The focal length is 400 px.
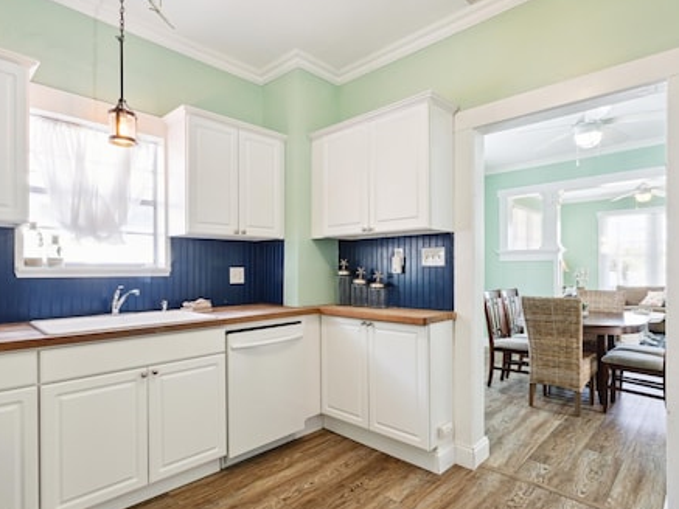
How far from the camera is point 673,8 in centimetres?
196

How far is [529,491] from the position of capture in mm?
2237

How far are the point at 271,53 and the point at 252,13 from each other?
485 millimetres

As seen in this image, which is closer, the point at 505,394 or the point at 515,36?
the point at 515,36

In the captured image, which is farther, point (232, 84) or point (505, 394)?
point (505, 394)

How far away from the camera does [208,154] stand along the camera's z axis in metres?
2.74

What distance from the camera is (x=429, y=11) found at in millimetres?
2674

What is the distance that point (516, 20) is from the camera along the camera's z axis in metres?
2.48

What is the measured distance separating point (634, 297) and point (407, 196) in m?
6.07

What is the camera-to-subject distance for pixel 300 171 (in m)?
3.18

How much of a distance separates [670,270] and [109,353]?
2.71 meters

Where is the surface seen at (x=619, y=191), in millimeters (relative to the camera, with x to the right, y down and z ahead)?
(4893, -1091, 7151)

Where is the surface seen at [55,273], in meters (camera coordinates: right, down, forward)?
(-1.69, 0.12, 2.30)

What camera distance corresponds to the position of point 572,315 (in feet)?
10.6

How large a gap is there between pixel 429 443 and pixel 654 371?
207cm

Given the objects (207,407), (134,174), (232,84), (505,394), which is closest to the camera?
(207,407)

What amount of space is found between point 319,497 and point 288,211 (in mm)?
2009

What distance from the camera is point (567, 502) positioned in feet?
7.00

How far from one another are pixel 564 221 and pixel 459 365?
684 centimetres

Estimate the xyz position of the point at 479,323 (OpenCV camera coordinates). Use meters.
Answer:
(0.92, 0.46, 2.63)

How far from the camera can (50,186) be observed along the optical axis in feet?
7.63

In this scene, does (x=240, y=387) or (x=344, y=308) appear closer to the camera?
(x=240, y=387)

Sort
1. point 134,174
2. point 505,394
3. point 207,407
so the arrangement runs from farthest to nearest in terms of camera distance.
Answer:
point 505,394
point 134,174
point 207,407
